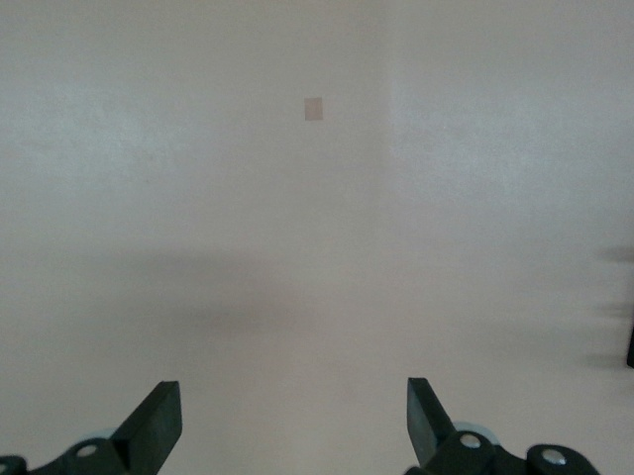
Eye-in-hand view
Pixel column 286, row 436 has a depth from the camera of 57.1 cm.
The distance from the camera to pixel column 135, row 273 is 55.2 cm.
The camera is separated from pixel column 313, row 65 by 50.4 cm.
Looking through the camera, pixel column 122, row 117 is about 52.5 cm away.
